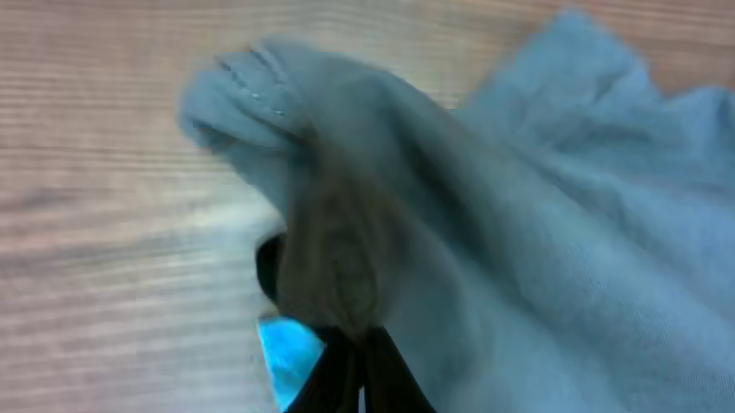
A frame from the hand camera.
the depth at the spot at (178, 376)? A rough figure will do. Answer in a sentence.
The depth of the spot at (178, 376) is 0.17 m.
How much is the distance from the grey fabric near (482, 232) to the spot at (555, 131)? A rough figure will do. Answer in a sentence.
The grey fabric near (482, 232) and the spot at (555, 131) sit about 0.06 m from each other.
What's the depth of the spot at (90, 281) in this frame? A rough figure will do. Answer in a sentence.
Looking through the camera, the spot at (90, 281) is about 0.17 m away.
